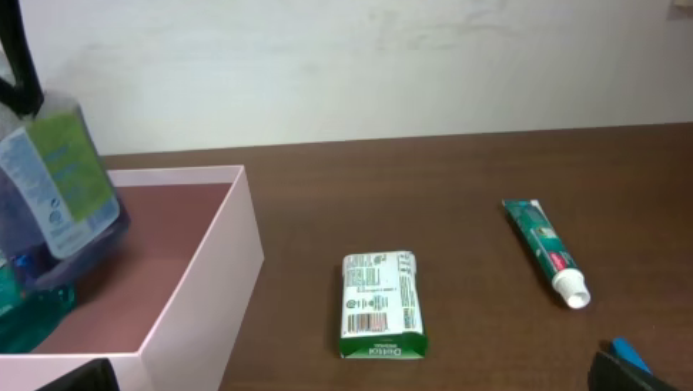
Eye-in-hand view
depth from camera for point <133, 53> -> Roughly 23.0 in from the viewpoint.
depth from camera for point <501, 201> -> Roughly 18.3 in from the viewpoint.
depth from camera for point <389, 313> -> Roughly 11.9 in from the viewpoint.
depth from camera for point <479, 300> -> Roughly 13.6 in from the viewpoint.
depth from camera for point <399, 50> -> Roughly 22.3 in from the viewpoint.
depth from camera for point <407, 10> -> Roughly 21.3 in from the viewpoint.
